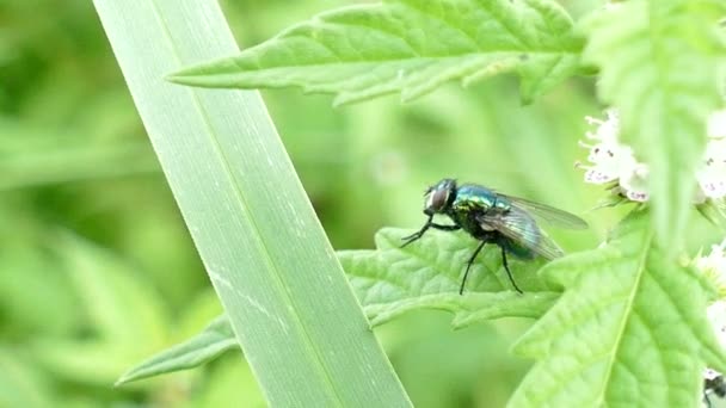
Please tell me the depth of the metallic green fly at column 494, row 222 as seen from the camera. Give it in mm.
101 mm
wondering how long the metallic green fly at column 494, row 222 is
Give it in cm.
1.0 cm
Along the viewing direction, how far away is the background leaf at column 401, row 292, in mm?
96 mm
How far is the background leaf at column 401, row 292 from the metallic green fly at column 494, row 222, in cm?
0.9 cm
